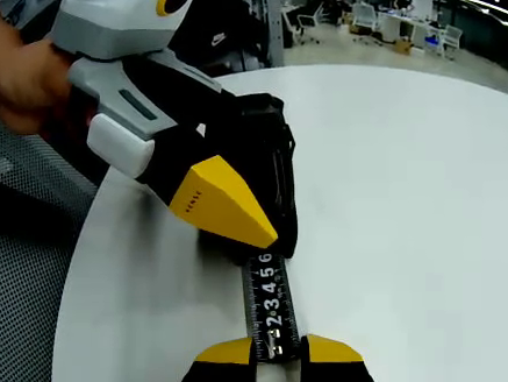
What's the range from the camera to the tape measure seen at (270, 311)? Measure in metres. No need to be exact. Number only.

0.12

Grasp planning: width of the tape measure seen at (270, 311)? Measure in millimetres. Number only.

25

